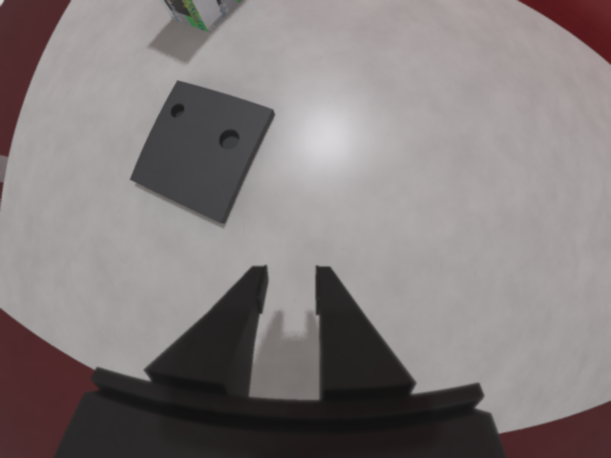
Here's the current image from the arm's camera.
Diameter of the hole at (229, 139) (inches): 0.9 inches
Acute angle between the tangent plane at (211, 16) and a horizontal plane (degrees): 90°
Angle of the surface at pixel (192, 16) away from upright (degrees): 0°
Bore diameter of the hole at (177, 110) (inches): 0.7 inches
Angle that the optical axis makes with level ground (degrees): 88°
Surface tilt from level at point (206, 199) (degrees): 0°
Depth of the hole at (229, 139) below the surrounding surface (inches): 0.5 inches
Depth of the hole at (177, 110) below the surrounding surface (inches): 0.6 inches
